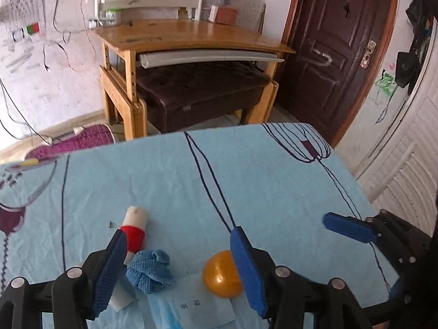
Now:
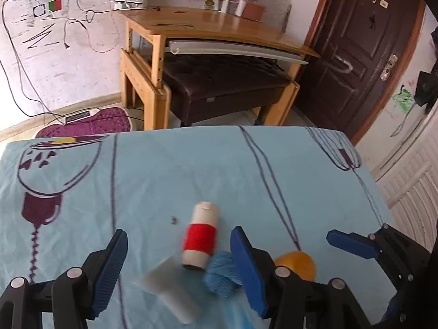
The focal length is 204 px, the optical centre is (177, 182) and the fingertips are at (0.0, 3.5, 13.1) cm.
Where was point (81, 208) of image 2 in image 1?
[39, 218]
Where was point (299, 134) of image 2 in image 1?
[252, 132]
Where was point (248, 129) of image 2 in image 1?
[193, 134]
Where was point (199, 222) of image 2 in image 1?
[126, 225]
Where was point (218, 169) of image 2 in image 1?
[154, 176]
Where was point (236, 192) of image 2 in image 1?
[172, 195]
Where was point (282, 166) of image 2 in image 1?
[226, 166]
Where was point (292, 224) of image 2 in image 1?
[233, 223]
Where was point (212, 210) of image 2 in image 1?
[137, 213]
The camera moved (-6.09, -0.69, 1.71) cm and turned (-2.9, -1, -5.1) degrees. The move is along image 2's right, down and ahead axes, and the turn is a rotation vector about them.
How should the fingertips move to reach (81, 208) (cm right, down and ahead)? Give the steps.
Match in image 1: (39, 218)
Lens distortion: too large to triangulate
Estimated depth ≈ 16.4 cm
Right of the camera ≈ -8.4 cm
Down from the camera ≈ 2.3 cm
From the fingertips = (right, down, depth) - fingertips = (-8.4, 2.3, 16.4) - (0.0, 3.5, 13.1) = (-8.4, -1.2, 3.3) cm
Between the fingers? no
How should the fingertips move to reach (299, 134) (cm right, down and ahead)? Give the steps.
Match in image 1: (252, 132)
Lens distortion: too large to triangulate
Estimated depth ≈ 26.6 cm
Right of the camera ≈ 18.6 cm
Down from the camera ≈ -7.2 cm
From the fingertips = (right, down, depth) - fingertips = (18.6, -7.2, 26.6) - (0.0, 3.5, 13.1) = (18.6, -10.7, 13.5) cm
Between the fingers? no
